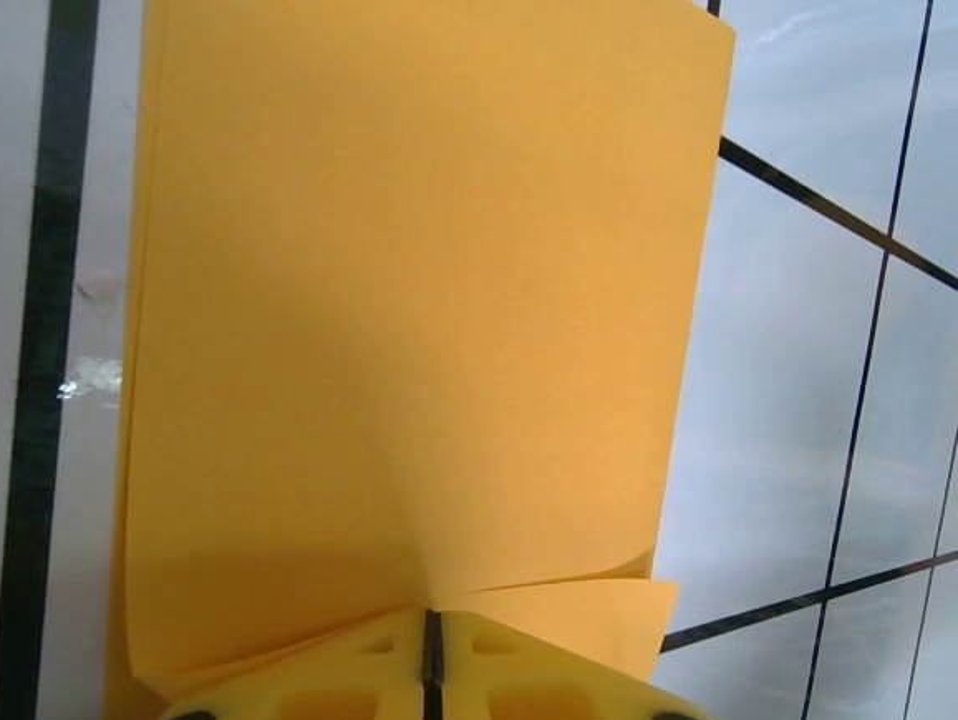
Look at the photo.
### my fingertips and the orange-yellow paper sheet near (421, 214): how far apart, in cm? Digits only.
6

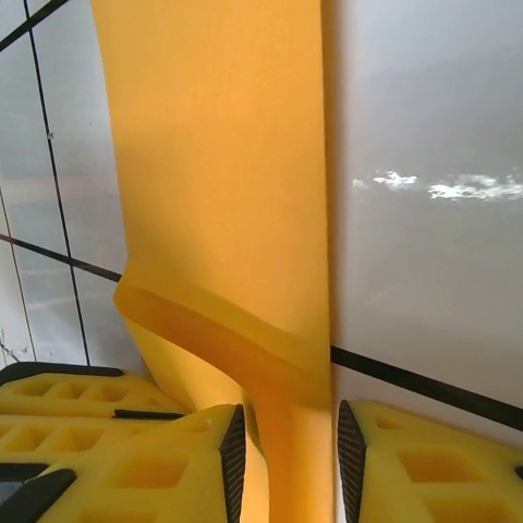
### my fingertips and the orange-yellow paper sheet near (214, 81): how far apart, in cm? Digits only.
8

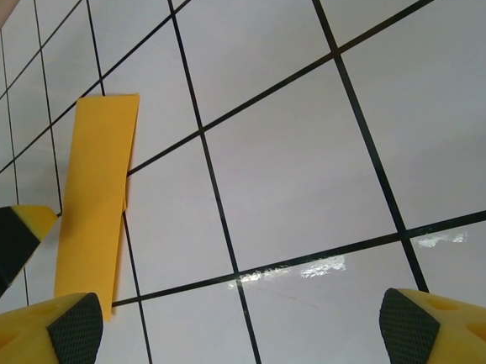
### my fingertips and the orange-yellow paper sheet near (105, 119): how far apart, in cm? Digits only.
26

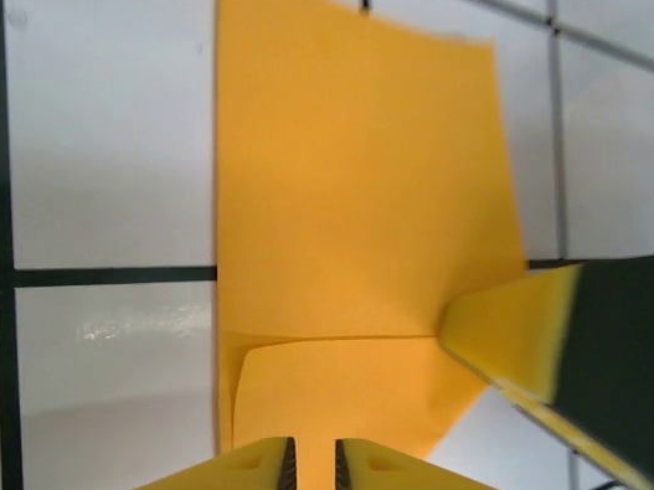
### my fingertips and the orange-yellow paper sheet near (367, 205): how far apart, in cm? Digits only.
8

